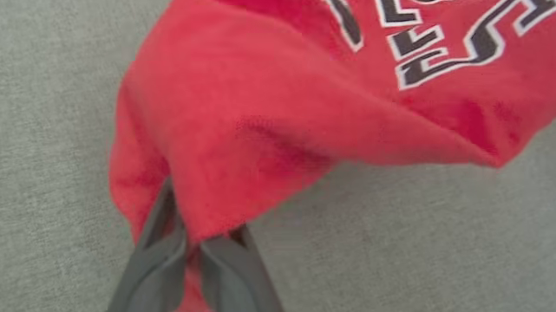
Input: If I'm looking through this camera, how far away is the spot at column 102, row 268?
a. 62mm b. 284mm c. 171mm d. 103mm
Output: c
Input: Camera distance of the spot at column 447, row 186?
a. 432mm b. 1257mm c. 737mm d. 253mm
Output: d
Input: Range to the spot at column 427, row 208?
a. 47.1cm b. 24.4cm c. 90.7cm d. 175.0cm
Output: b
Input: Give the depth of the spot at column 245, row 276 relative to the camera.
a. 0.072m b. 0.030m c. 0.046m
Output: a
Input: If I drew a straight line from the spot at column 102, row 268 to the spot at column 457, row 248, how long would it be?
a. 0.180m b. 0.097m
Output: a
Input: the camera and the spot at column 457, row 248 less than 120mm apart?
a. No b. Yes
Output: a
